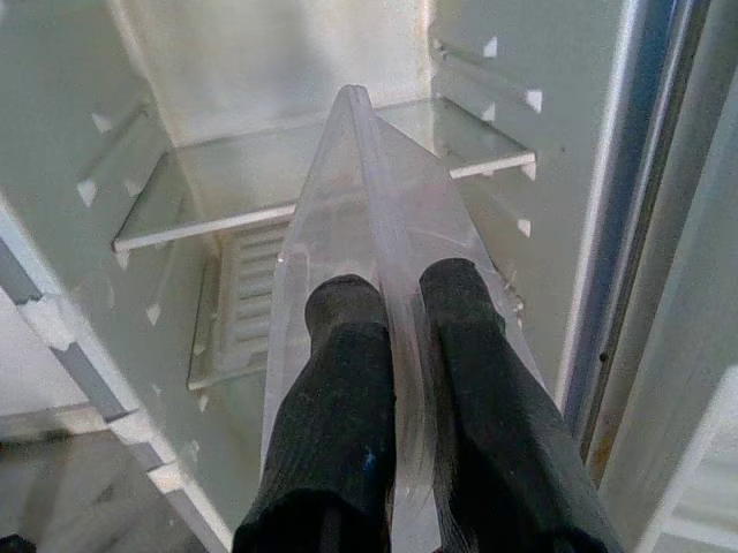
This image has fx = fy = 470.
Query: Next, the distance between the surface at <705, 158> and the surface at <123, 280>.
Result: 43.8cm
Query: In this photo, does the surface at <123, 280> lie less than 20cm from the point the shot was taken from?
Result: No
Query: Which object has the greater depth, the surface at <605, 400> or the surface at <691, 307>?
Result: The surface at <605, 400>
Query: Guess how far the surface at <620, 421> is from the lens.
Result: 41.1cm
